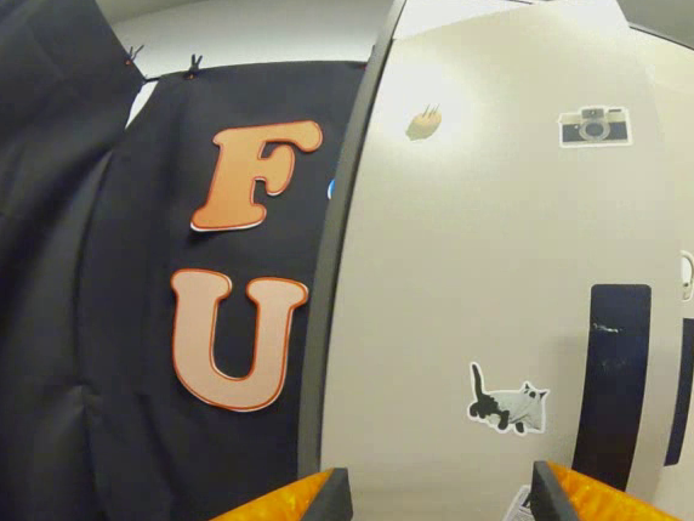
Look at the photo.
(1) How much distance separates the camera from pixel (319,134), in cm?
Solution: 84.1
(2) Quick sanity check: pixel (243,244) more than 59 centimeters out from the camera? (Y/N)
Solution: Y.
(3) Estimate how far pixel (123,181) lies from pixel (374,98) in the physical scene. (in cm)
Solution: 76.1
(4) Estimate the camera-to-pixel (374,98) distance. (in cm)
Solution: 35.6
